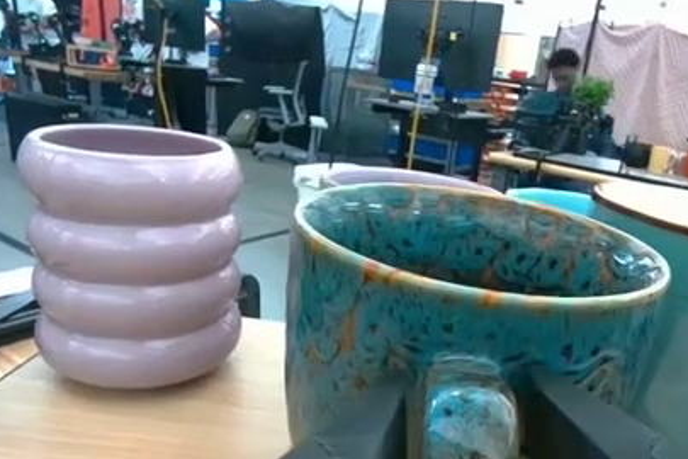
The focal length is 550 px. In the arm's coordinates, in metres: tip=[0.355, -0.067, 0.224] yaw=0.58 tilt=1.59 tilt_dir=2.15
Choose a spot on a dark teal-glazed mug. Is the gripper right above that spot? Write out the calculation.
Dark teal-glazed mug: pixel (394, 291)
Going straight down, the gripper lands at: (472, 386)
Offset right in the image ≈ -0.017 m
Offset up in the image ≈ -0.001 m
Image right, in the arm's axes = (cos(yaw), sin(yaw)) = (cos(0.58), sin(0.58)) = (0.836, 0.548)
Image up, in the arm's axes = (-sin(yaw), cos(yaw)) = (-0.548, 0.836)
Move = offset right × image right + offset up × image up = -0.017 × (0.836, 0.548) + (-0.001) × (-0.548, 0.836) = (-0.014, -0.010) m
Target = tip + move = (0.355, -0.067) + (-0.014, -0.010) = (0.341, -0.077) m
Length of the move = √((-0.014)² + (-0.010)²) = 0.017 m
Lined up (within 0.02 m)? 0.017 < 0.02, so yes
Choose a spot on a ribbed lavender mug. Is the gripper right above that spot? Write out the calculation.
Ribbed lavender mug: pixel (135, 232)
Going straight down, the gripper lands at: (472, 386)
Offset right in the image ≈ -0.126 m
Offset up in the image ≈ 0.122 m
Image right, in the arm's axes = (cos(yaw), sin(yaw)) = (cos(0.58), sin(0.58)) = (0.836, 0.548)
Image up, in the arm's axes = (-sin(yaw), cos(yaw)) = (-0.548, 0.836)
Move = offset right × image right + offset up × image up = -0.126 × (0.836, 0.548) + 0.122 × (-0.548, 0.836) = (-0.172, 0.033) m
Target = tip + move = (0.355, -0.067) + (-0.172, 0.033) = (0.183, -0.034) m
Length of the move = √((-0.172)² + 0.033²) = 0.175 m
Lined up (within 0.02 m)? 0.175 ≥ 0.02, so no
